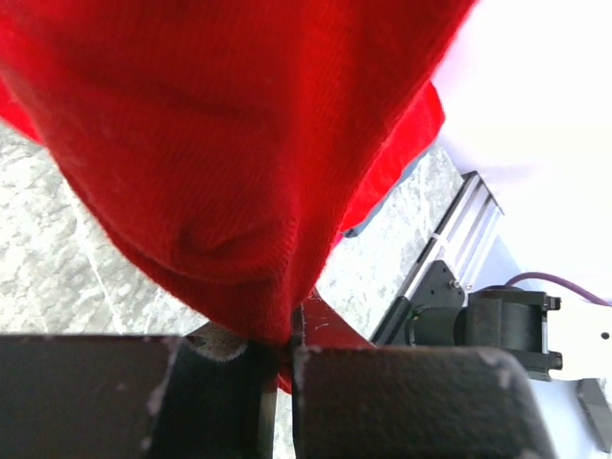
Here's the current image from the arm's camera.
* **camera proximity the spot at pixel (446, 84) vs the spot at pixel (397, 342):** the spot at pixel (397, 342)
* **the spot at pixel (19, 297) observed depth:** 236 millimetres
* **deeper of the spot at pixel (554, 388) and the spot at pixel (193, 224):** the spot at pixel (554, 388)
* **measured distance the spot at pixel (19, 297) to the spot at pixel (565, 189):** 635 millimetres
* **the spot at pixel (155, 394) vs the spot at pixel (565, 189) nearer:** the spot at pixel (155, 394)
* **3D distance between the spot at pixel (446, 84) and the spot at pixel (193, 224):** 531 millimetres
